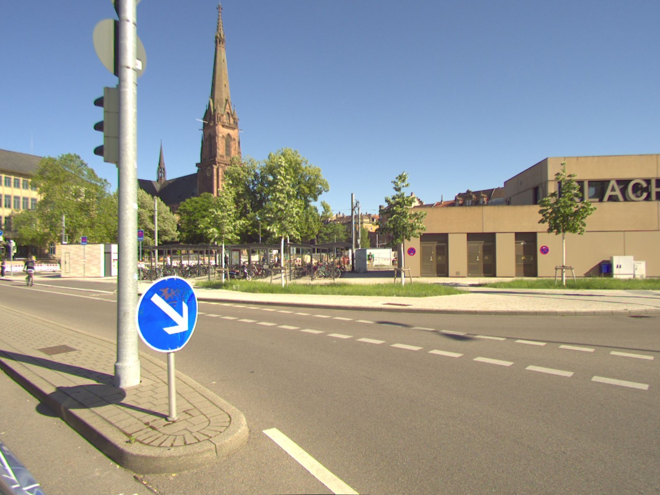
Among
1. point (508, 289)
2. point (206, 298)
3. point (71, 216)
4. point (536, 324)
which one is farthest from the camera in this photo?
point (71, 216)

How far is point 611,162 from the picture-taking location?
26.1 meters

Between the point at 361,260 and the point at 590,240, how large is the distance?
55.6 ft

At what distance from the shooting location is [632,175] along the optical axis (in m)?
26.0

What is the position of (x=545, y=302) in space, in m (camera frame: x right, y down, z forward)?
(6.77, 1.70, 13.03)

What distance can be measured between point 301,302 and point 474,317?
209 inches

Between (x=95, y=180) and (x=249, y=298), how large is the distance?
253 ft

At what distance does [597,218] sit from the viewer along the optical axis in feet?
85.9

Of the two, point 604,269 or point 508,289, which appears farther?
point 604,269

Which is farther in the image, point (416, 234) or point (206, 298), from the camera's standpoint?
point (416, 234)

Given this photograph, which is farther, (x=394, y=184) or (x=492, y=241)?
(x=492, y=241)

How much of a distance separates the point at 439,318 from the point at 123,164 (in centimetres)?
802

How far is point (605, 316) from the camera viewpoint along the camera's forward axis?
10.5m

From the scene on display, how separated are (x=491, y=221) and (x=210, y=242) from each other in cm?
1767

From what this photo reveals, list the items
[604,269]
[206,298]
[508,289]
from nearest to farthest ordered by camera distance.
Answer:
[206,298]
[508,289]
[604,269]

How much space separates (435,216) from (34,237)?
74.3 m

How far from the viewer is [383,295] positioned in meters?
16.1

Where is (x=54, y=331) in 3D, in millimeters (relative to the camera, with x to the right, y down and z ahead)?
(-5100, 1511, 7538)

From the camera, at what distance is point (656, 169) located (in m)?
25.9

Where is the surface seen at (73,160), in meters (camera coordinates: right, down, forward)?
(-49.26, -16.20, 78.25)

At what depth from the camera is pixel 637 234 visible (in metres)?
25.9

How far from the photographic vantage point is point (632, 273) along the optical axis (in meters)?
25.3

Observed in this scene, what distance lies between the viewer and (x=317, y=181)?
2835 inches
